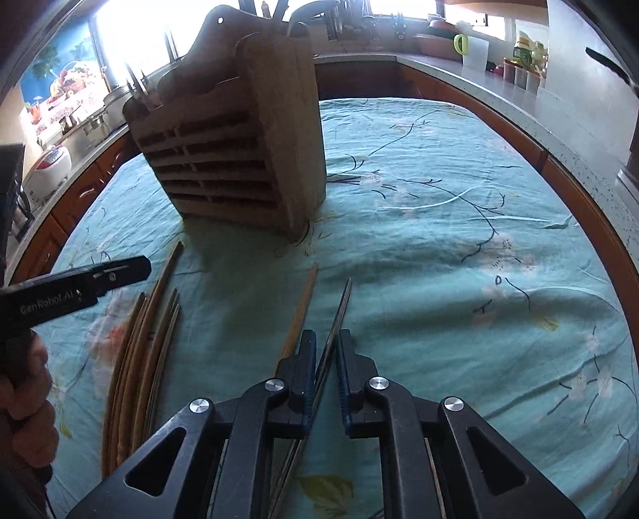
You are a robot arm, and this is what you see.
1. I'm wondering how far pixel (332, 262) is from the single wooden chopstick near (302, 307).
0.036 meters
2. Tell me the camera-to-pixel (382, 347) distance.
0.121 meters
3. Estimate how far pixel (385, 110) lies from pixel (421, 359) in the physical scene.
0.371 meters
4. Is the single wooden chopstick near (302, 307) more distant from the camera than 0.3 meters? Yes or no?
no
